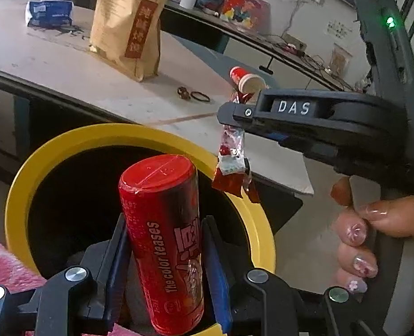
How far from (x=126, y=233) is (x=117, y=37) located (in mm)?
580

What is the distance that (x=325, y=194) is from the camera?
1.59 meters

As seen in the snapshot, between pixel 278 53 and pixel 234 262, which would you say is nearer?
pixel 234 262

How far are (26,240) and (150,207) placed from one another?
161 millimetres

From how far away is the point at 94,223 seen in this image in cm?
36.8

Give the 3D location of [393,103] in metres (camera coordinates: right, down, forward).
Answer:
(0.087, -0.028, 0.102)

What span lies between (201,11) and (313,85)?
94.2 cm

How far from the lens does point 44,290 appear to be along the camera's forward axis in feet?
0.20

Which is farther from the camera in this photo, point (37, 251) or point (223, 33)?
point (223, 33)

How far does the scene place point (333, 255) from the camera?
123.1 centimetres

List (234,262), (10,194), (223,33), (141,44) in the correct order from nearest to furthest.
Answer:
(234,262), (10,194), (141,44), (223,33)

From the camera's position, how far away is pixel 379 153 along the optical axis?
11.2 cm

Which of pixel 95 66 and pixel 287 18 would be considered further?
pixel 287 18

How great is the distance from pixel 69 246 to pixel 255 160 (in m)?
0.38

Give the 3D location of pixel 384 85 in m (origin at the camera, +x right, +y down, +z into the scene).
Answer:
(0.092, -0.040, 0.114)

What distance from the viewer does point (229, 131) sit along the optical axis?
0.22 meters

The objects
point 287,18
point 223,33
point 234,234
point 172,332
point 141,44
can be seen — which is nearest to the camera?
point 172,332

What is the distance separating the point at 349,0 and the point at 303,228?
1696 millimetres

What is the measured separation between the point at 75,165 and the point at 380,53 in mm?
302

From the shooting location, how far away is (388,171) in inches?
4.65

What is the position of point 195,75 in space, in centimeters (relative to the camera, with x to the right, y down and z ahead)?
(-2.9, -26.8, 76.2)

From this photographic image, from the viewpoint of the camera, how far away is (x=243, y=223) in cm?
31.8

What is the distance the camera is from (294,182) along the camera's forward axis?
1.851 feet
